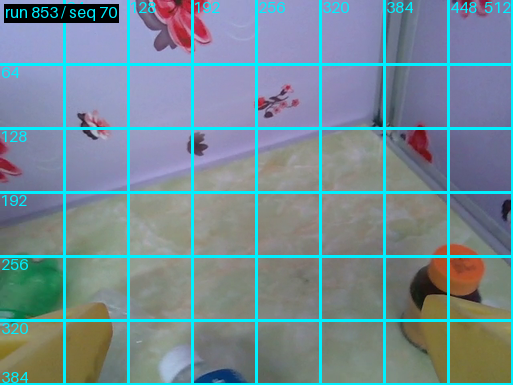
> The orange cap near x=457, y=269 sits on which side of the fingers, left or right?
right
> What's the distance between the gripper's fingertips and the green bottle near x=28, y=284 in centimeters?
32.0 cm
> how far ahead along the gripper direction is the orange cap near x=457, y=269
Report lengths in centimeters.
8.4 cm
